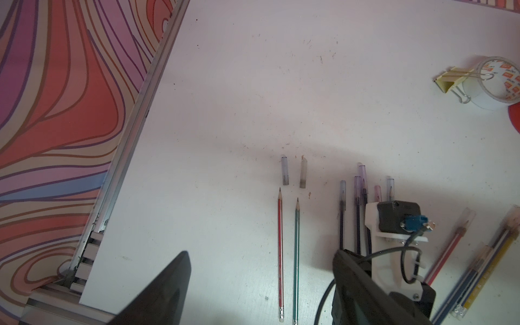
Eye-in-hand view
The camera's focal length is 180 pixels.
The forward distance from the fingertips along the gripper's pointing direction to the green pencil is 17.4 cm.
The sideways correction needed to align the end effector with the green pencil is 6.1 cm to the right.
